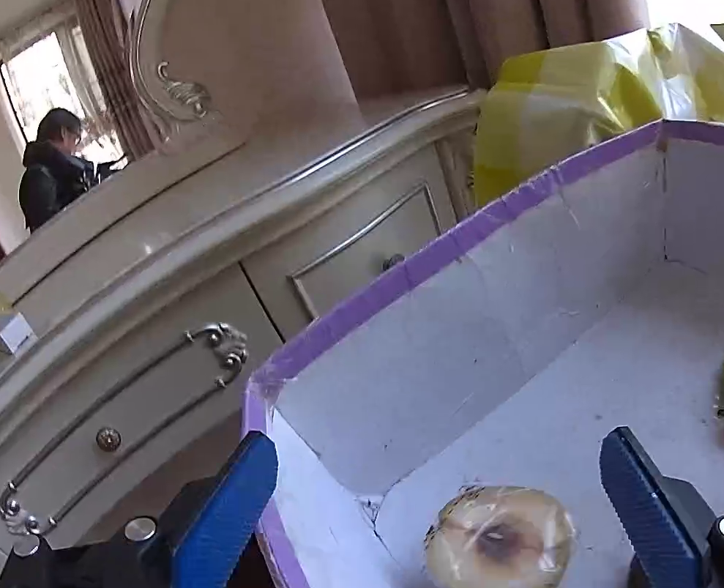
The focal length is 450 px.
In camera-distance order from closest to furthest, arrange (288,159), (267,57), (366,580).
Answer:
(366,580) < (288,159) < (267,57)

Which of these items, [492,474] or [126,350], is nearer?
[492,474]

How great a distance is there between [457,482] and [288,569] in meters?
0.14

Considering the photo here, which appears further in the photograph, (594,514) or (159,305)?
(159,305)

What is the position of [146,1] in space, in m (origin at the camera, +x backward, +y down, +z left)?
(-0.627, -0.524, 0.417)

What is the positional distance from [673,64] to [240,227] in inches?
16.17

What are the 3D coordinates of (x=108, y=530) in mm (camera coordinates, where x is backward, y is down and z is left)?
(-431, 273, 322)

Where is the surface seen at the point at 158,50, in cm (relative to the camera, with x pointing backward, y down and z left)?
(-67.6, -43.6, 38.8)

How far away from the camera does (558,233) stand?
0.788 ft

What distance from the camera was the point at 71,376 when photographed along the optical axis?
37.3 centimetres

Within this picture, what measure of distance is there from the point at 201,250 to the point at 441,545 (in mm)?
315

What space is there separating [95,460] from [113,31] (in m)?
3.33

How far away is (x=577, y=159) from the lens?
230 mm

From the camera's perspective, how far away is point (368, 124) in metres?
0.51

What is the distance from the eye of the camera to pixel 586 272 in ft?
0.85

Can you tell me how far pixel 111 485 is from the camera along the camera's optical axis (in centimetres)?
42.7

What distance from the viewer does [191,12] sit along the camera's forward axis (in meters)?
0.69

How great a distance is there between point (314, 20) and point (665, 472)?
94.2cm

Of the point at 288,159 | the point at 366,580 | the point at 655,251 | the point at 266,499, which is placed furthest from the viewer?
the point at 288,159

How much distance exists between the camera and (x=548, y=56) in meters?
0.26

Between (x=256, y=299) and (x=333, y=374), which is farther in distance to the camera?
(x=256, y=299)

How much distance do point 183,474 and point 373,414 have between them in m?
0.37

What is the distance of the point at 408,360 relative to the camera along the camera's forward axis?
0.22m
